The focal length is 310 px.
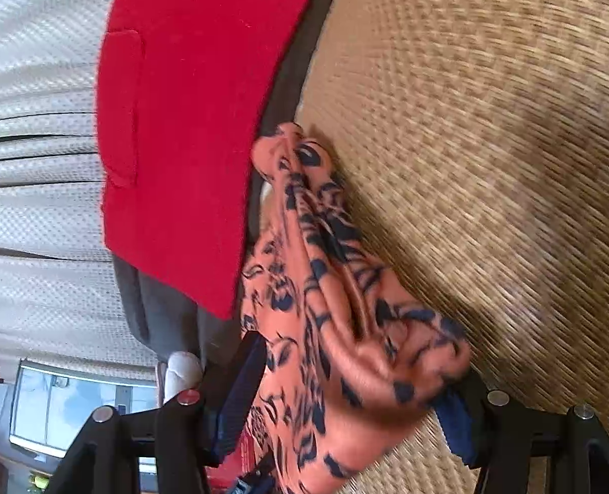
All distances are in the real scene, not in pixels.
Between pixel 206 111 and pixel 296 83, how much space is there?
0.582ft

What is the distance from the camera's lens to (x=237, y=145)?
1.689 ft

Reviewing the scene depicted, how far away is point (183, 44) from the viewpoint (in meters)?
0.46

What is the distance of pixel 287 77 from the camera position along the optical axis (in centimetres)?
43.2

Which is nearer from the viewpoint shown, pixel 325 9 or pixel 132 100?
pixel 325 9

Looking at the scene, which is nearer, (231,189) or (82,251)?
(231,189)

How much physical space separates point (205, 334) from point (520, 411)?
32.97 inches

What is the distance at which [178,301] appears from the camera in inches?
32.70

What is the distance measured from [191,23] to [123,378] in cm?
161.3

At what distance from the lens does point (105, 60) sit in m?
0.54

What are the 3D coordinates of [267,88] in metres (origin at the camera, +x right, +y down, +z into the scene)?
(-0.064, -0.249, 0.447)

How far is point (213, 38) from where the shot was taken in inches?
17.17

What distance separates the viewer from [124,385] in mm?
1337

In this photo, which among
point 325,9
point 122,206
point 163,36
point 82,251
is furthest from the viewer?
point 82,251

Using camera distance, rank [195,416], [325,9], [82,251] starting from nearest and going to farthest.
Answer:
[195,416], [325,9], [82,251]

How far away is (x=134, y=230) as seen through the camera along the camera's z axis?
736mm

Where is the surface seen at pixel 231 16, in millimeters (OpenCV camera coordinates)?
(-133, -382, 408)

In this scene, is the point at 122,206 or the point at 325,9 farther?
the point at 122,206

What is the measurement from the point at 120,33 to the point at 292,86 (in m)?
0.47

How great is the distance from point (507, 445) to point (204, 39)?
612 mm

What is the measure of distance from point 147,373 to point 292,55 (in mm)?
1607

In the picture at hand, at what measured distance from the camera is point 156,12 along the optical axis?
1.459 feet

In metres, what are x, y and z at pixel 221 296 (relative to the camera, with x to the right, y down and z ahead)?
(-0.193, 0.113, 0.704)
